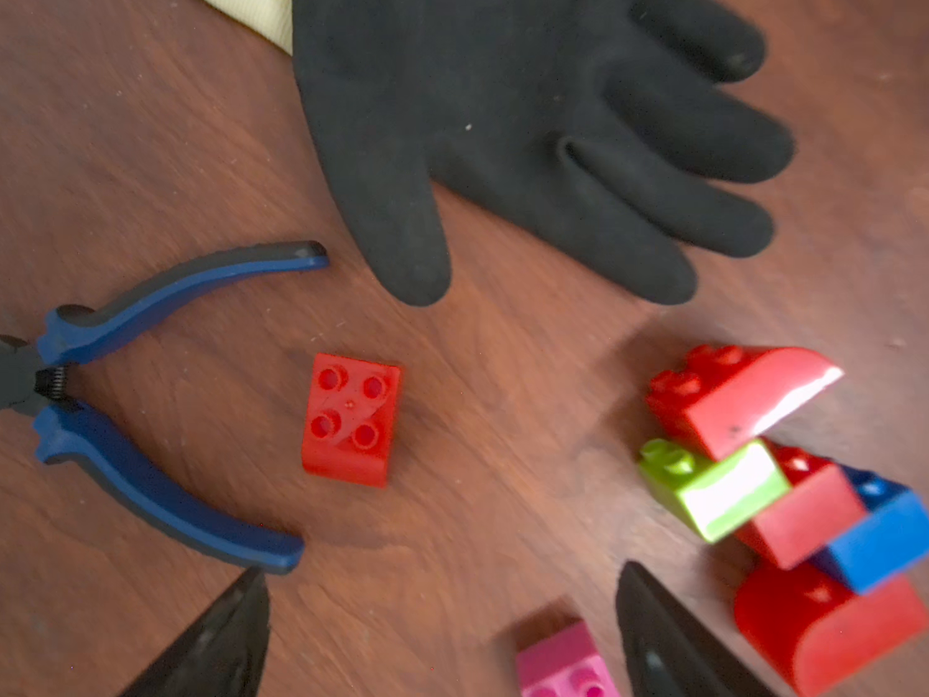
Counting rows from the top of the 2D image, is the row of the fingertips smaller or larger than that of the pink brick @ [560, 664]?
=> smaller
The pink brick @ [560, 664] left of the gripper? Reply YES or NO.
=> NO
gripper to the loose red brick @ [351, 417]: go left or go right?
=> left
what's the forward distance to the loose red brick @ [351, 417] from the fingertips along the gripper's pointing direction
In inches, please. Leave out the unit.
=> 2.5
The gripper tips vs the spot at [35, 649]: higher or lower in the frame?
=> higher
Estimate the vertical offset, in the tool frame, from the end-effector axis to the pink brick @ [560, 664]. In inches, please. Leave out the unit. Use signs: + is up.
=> -3.3
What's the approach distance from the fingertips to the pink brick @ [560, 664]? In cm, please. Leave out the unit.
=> 2.6
